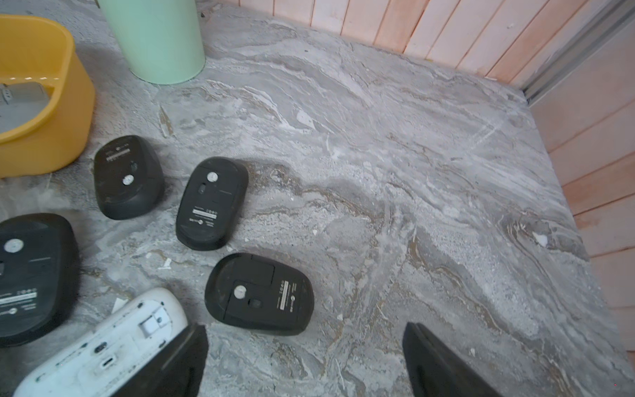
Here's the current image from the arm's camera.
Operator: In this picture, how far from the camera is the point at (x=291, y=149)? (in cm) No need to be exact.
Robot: 32 cm
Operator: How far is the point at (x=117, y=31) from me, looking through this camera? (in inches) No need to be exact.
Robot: 11 in
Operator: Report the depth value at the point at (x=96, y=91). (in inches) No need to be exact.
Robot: 12 in
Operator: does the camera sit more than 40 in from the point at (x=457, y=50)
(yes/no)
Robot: no
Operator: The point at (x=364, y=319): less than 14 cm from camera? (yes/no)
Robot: no
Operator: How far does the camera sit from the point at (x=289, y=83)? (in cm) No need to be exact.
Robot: 38 cm
